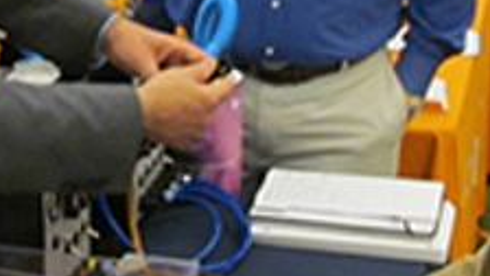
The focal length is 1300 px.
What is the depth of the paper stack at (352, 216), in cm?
177.3
